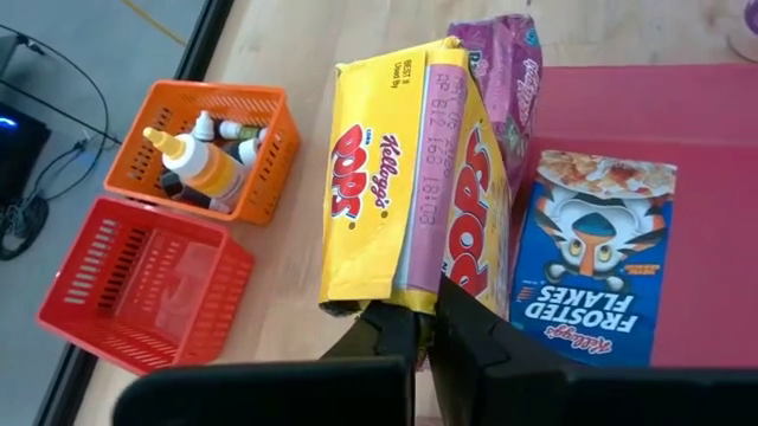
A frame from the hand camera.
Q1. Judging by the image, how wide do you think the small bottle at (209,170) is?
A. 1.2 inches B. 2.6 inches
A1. A

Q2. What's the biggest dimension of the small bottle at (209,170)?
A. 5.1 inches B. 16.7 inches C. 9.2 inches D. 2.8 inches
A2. D

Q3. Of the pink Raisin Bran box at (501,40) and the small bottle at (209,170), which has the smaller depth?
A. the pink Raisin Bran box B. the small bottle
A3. A

